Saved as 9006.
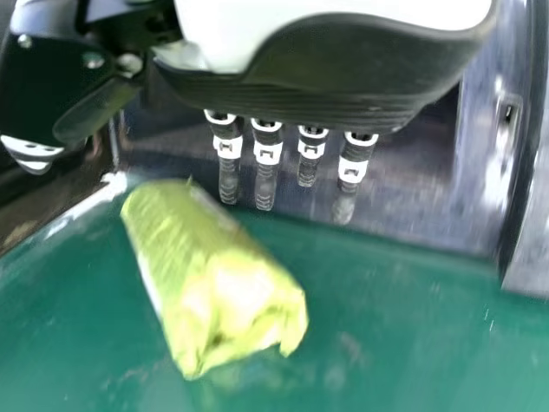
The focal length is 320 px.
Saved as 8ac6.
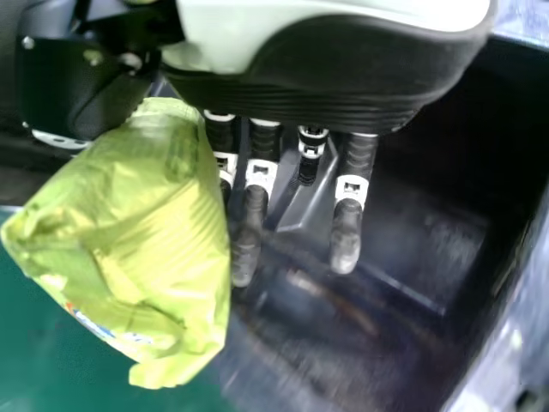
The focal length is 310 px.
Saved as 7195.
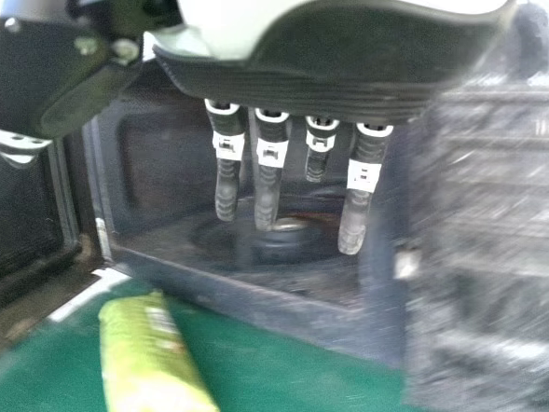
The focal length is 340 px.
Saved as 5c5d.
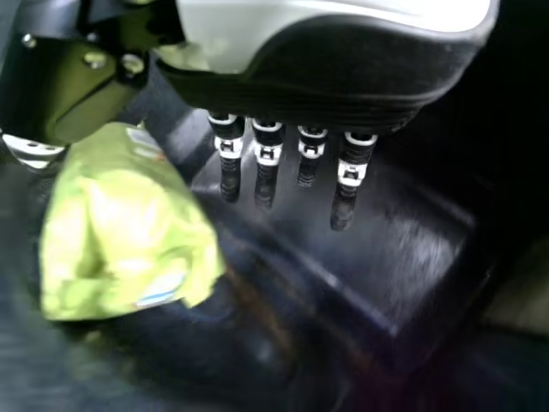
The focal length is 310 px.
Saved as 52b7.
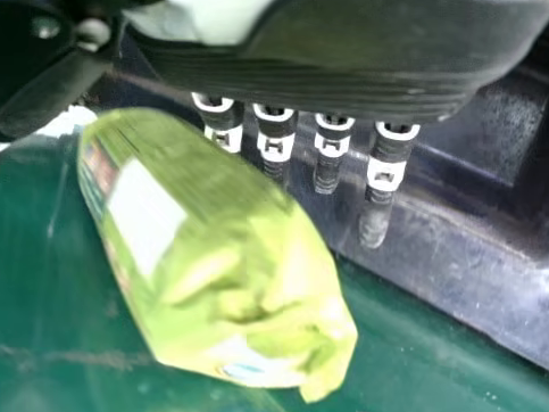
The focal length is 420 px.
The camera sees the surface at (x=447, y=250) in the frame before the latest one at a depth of 27 cm.
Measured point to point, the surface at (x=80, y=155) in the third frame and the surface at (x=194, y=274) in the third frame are 21 cm apart.
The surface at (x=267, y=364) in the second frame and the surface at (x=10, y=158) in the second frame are 24 cm apart.
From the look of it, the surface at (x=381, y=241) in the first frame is 21 cm from the camera.
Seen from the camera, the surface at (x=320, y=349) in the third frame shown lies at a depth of 24 cm.
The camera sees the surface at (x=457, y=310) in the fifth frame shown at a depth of 17 cm.
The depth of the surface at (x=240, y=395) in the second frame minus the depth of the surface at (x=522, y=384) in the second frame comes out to 7 cm.
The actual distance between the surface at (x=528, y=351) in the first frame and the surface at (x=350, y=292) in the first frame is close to 10 cm.
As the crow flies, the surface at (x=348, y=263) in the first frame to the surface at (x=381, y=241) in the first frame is 3 cm.
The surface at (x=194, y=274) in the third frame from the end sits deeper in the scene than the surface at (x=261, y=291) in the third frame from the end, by 4 cm.
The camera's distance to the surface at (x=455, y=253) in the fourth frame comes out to 26 cm.
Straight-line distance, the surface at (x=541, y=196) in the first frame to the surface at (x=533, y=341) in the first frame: 7 cm.
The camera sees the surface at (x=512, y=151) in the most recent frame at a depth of 41 cm.
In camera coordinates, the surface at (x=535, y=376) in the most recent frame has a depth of 15 cm.
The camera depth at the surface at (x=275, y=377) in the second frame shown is 14 cm.
